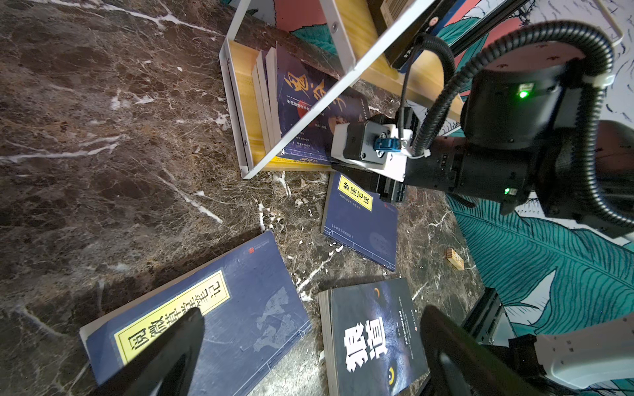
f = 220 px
To line the gripper up with the navy book at <241, 289>, it needs to move 7.6 centimetres left.
Along the gripper's pointing direction, the navy book at <241, 289> lies ahead of the fingertips by 11.8 centimetres.
